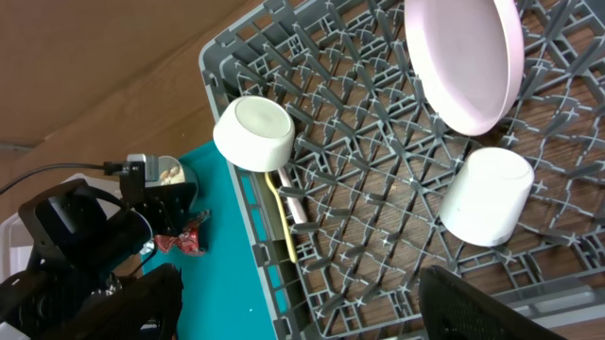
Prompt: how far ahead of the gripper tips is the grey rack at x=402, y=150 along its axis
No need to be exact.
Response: 31 centimetres ahead.

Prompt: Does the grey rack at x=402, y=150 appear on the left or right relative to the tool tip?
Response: Should be right.

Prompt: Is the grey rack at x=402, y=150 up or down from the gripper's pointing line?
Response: Move the gripper down.

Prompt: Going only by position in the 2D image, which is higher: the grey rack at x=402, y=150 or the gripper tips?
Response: In the 2D image, the grey rack at x=402, y=150 appears higher than the gripper tips.

